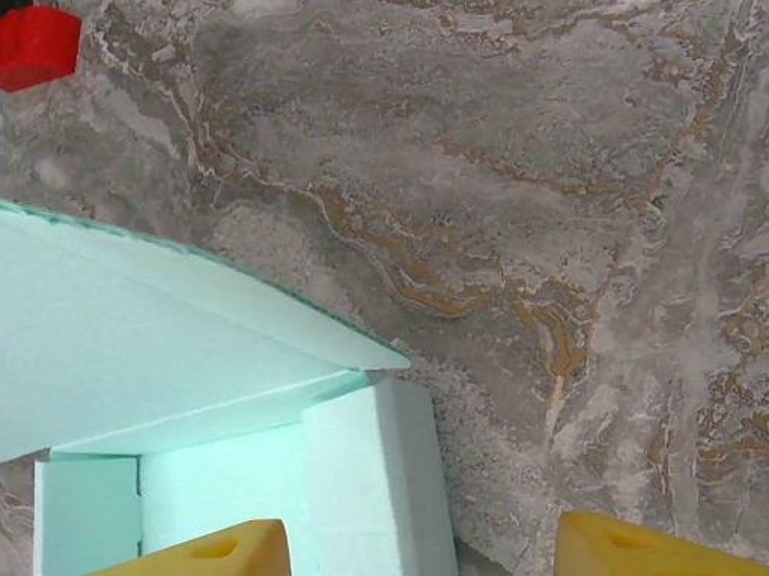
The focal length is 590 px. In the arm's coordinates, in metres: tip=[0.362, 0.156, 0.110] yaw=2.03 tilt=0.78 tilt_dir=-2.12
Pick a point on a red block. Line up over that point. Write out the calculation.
Red block: at (35, 44)
Spot straight below the gripper: (569, 492)
Offset right in the image ≈ -0.262 m
Offset up in the image ≈ 0.228 m
Image right, in the arm's axes = (cos(yaw), sin(yaw)) = (cos(2.03), sin(2.03)) = (-0.443, 0.896)
Image up, in the arm's axes = (-sin(yaw), cos(yaw)) = (-0.896, -0.443)
Move = offset right · image right + offset up · image up = -0.262 · (-0.443, 0.896) + 0.228 · (-0.896, -0.443) = (-0.088, -0.336) m
New position = tip + move = (0.362, 0.156) + (-0.088, -0.336) = (0.274, -0.180) m
Distance to move = √((-0.088)² + (-0.336)²) = 0.347 m
Lined up to begin with (within 0.02 m)? 0.347 ≥ 0.02, so no
